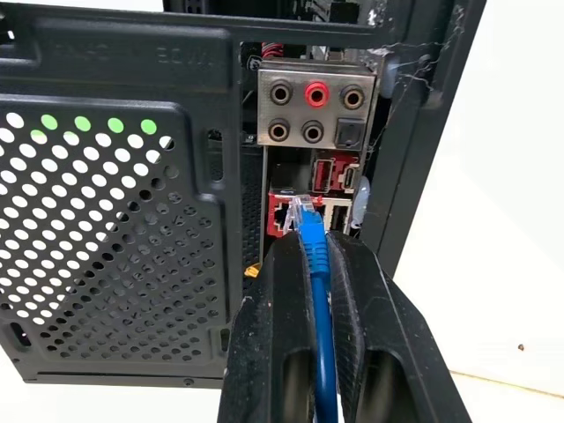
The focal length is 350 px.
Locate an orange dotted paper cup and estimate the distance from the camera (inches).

I'd need a view that shows the orange dotted paper cup, and this one doesn't.

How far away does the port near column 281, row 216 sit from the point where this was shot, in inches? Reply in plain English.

I'd estimate 5.4 inches.

